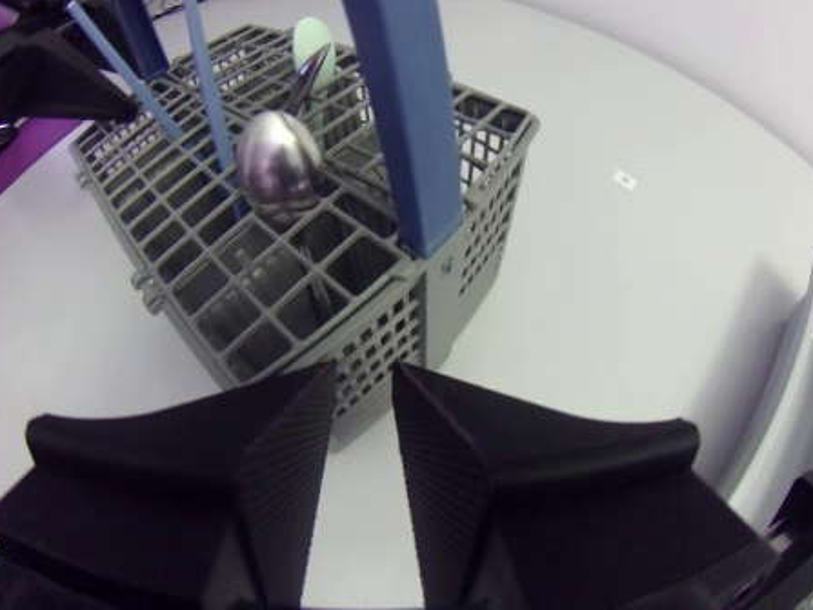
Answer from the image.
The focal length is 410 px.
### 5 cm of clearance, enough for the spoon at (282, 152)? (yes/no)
yes

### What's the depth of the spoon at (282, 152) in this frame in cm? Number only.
12.3

